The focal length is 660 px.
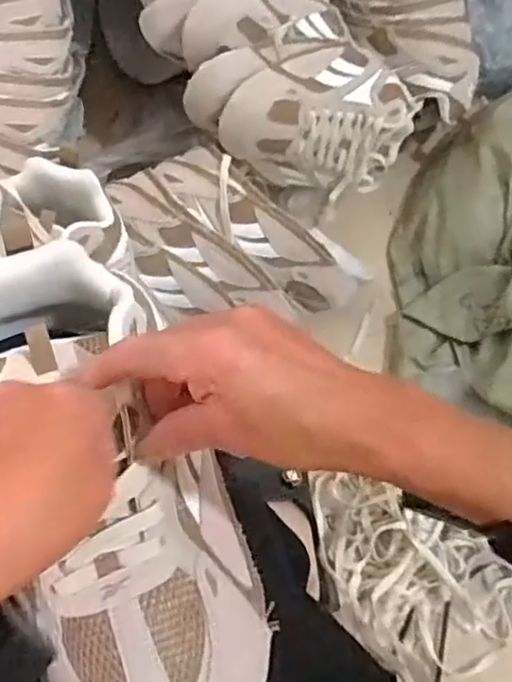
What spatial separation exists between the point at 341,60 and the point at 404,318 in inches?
11.24

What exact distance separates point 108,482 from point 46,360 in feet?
0.281

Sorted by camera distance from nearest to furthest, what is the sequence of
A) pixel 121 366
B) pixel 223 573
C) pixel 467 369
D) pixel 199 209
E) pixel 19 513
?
1. pixel 19 513
2. pixel 121 366
3. pixel 223 573
4. pixel 199 209
5. pixel 467 369

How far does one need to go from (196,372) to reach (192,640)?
0.126m

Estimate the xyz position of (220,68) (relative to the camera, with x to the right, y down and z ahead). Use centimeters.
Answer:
(-3.6, -26.6, 63.5)

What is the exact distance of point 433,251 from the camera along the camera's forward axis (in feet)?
2.555

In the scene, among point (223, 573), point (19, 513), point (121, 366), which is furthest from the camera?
point (223, 573)

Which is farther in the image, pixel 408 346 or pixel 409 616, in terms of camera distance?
pixel 408 346

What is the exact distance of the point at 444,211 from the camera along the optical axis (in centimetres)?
77.6

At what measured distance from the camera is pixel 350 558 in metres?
0.683

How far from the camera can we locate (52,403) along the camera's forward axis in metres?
0.245

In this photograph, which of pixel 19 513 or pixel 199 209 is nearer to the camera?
pixel 19 513

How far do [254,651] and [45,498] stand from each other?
0.146 metres

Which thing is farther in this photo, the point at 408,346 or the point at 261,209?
the point at 408,346

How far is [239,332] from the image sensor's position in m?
0.267

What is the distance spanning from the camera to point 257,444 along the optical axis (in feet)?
0.877

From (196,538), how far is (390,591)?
0.395 meters

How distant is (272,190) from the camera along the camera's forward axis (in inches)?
31.32

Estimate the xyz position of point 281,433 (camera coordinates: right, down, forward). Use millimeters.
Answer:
(10, 37, 266)

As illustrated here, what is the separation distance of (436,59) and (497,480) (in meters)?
0.598

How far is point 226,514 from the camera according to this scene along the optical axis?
1.157 feet

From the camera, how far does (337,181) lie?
74.8cm

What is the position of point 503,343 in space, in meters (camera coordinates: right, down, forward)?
(0.259, 0.002, 0.728)
